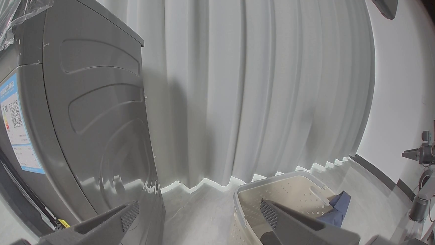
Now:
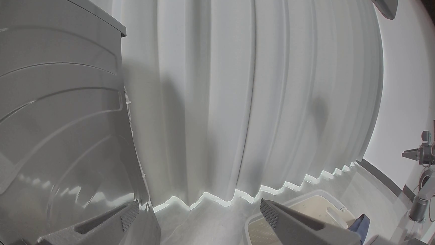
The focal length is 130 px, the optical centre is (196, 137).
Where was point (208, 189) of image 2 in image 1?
[207, 175]
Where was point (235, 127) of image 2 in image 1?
[229, 120]
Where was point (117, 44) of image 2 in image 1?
[139, 53]
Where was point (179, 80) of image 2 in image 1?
[183, 81]
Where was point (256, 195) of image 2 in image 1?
[250, 182]
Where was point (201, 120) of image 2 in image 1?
[201, 114]
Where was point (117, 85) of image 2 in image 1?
[139, 84]
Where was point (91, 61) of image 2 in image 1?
[126, 66]
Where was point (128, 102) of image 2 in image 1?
[145, 97]
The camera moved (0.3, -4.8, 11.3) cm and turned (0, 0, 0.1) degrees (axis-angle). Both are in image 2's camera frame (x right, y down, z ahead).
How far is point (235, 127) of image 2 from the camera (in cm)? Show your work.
Same point in image 1: (229, 120)
Lens distortion: small
Without the rotation = (229, 120) rotated by (0, 0, -0.1) degrees = (229, 120)
Parallax in y = 120 - 127 = -7 px, too small to triangulate
Estimated depth ≈ 54.5 cm
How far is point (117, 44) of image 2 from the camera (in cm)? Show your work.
Same point in image 1: (139, 53)
Lens distortion: too large to triangulate
Estimated depth ≈ 23.2 cm
